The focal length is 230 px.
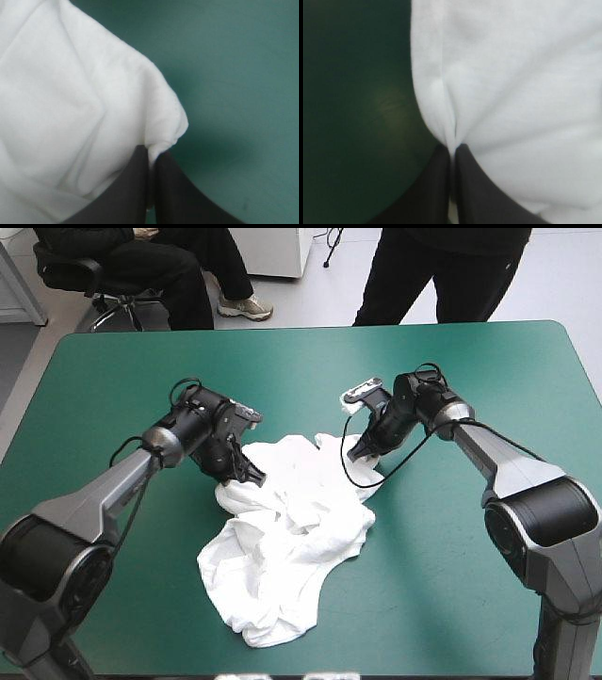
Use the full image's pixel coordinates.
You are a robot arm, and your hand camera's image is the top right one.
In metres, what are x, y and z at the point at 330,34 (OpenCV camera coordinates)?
(-0.071, -0.039, 0.138)

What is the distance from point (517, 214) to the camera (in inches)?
2.42

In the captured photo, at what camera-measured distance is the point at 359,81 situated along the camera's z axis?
14.5 centimetres

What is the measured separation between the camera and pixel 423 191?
2.97 inches

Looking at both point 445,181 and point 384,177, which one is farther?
point 384,177

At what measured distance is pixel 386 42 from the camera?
5.38 inches

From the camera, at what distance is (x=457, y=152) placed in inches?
4.15

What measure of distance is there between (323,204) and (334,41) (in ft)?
0.403

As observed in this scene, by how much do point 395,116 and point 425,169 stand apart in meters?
0.067

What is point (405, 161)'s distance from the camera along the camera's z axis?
160 millimetres

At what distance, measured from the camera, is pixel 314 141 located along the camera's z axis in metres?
0.162

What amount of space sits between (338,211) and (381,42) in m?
0.134

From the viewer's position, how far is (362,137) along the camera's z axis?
15.7 cm

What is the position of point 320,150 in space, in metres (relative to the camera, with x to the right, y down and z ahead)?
(-0.091, 0.035, 0.163)

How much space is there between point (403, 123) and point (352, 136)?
1.49 inches

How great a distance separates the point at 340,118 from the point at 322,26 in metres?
0.058

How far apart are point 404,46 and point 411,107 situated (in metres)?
0.038

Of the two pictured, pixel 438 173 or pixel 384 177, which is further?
pixel 384 177

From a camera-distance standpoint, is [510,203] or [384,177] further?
[384,177]

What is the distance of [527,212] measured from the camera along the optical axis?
0.063 m

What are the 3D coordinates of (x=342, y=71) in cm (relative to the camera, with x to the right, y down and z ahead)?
(-6.7, -1.8, 14.4)
